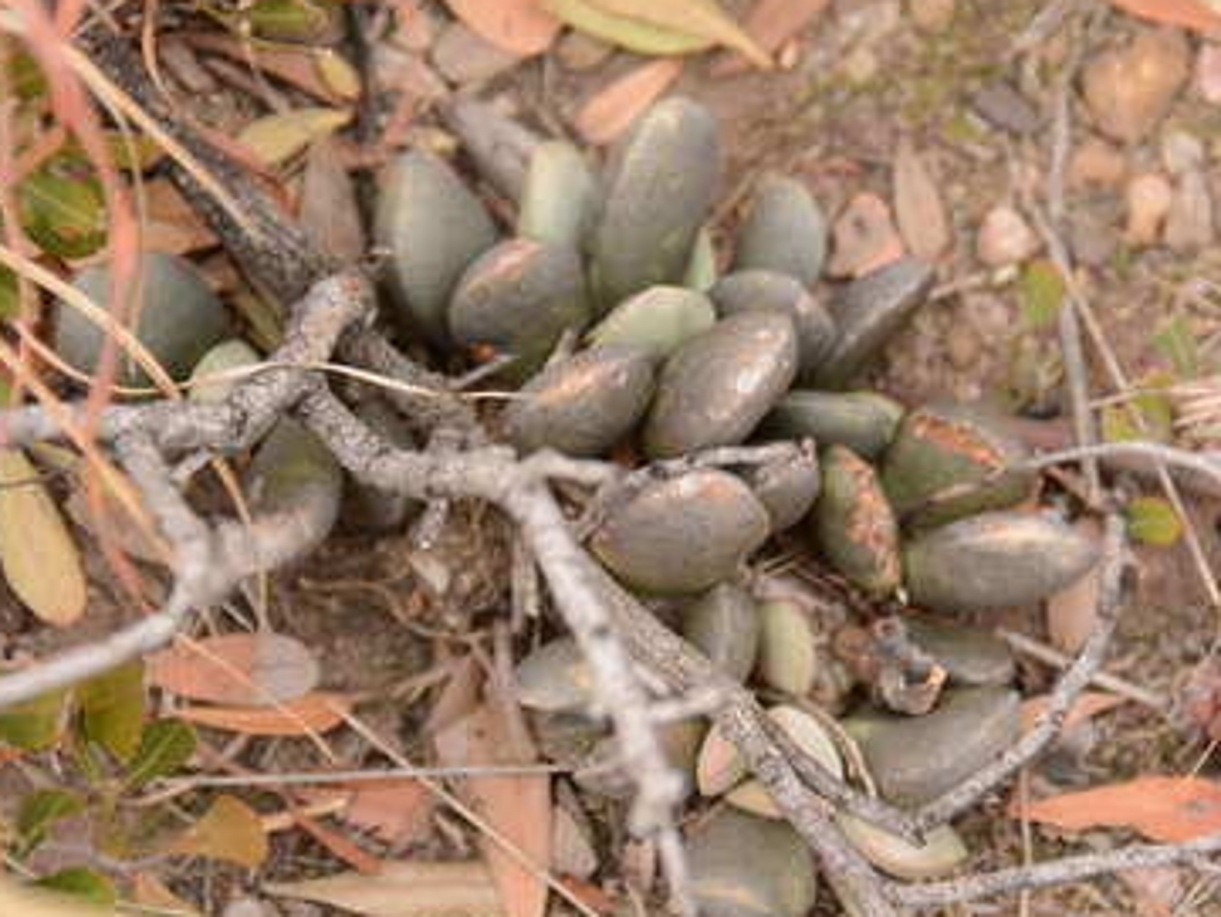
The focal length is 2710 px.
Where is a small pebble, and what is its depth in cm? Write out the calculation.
Location: (1138, 82)
Endpoints: (1097, 126), (1178, 35)
Apparent size = sqrt((1178 - 1097)^2 + (126 - 35)^2) = 122 px
Real size ≈ 2.1 cm
Depth = focal length * real size / apparent size = 2710 * 2.1 / 122 = 46.6 cm
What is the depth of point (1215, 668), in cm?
44.3
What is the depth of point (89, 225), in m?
0.384
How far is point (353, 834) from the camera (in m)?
0.427
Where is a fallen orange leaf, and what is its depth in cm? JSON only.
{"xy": [1155, 810], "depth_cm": 43.5}
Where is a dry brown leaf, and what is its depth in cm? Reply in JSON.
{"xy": [509, 820], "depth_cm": 42.8}
